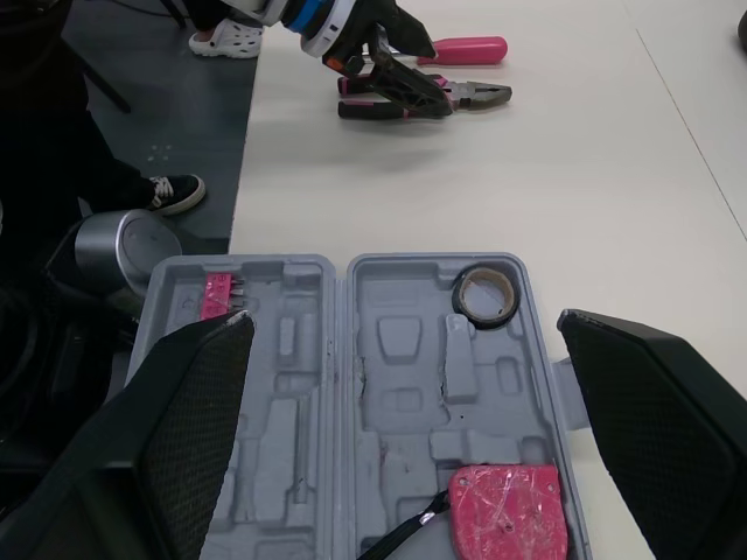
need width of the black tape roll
~1.7 inches.
